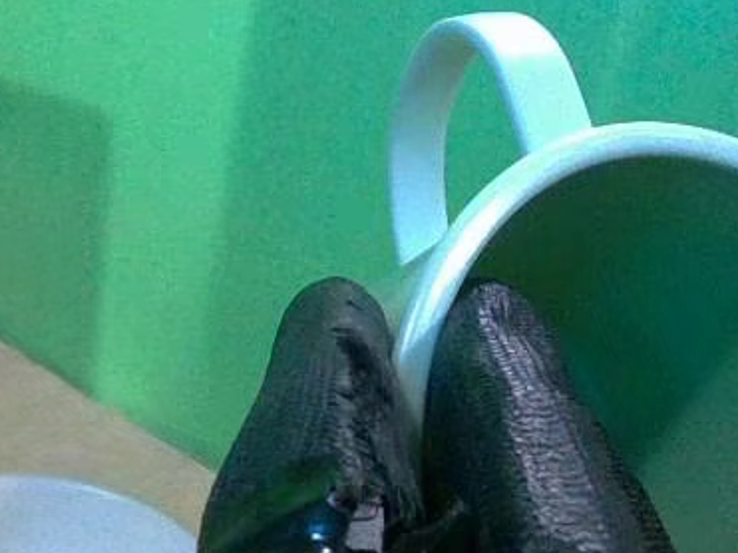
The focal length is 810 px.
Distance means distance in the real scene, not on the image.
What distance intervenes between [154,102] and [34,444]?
19.8cm

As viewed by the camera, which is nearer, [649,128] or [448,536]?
[448,536]

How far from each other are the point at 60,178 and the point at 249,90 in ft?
0.495

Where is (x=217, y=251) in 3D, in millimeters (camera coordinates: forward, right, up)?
(412, -78, 13)

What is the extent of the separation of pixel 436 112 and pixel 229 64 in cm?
27.5

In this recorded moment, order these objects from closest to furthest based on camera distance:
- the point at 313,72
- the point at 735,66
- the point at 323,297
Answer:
the point at 323,297, the point at 735,66, the point at 313,72

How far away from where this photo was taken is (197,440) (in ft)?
1.456

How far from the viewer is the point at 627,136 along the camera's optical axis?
0.287 ft

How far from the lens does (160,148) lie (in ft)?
1.378

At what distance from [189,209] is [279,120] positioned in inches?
2.97

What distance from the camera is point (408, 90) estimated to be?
129 millimetres

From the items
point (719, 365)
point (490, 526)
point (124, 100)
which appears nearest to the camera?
point (490, 526)

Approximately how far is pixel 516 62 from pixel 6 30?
0.453 m

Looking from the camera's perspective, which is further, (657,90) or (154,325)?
(154,325)

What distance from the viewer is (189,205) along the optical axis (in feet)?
1.365

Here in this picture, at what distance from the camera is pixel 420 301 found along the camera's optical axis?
8.3cm

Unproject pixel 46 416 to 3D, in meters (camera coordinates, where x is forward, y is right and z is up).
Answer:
(0.461, -0.187, -0.081)

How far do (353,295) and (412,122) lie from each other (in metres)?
0.058

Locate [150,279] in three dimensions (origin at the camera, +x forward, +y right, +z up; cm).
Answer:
(44.0, -12.1, -0.1)

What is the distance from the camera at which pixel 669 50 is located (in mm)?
282

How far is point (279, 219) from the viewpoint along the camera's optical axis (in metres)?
0.387

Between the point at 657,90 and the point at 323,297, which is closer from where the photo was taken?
the point at 323,297

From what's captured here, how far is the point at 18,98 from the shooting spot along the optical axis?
472 mm
